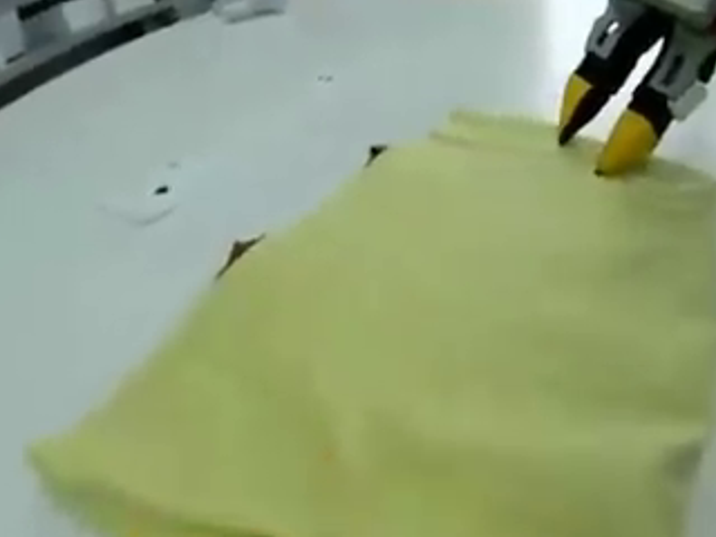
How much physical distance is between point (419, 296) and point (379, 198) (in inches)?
3.20

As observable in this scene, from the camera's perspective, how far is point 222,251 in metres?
0.238

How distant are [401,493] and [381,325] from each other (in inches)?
2.83

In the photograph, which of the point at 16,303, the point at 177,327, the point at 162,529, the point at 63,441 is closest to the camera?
the point at 162,529

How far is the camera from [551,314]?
0.191 meters

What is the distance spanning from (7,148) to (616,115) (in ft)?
2.103

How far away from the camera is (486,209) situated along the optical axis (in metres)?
0.252

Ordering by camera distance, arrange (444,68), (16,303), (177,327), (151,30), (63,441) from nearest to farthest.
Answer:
1. (63,441)
2. (177,327)
3. (16,303)
4. (444,68)
5. (151,30)

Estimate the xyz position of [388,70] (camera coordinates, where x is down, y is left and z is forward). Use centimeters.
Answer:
(-20.3, -3.9, 45.9)

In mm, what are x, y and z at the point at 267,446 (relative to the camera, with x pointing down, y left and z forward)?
(58, 29, 147)

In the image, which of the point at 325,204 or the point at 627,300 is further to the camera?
the point at 325,204

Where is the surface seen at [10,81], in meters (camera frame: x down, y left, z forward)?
(-1.006, 1.567, 1.721)

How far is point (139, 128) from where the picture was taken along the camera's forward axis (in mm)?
393

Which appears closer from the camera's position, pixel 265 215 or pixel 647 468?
pixel 647 468

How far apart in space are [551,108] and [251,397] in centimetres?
36.4

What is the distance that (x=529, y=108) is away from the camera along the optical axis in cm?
38.1

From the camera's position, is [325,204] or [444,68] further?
[444,68]

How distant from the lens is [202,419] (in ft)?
0.509

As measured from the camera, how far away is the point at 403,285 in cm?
20.8

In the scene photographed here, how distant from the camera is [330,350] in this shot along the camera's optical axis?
17.9 centimetres

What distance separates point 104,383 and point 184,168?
0.611 feet

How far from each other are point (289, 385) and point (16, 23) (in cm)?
231.8

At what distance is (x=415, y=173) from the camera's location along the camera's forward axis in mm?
281
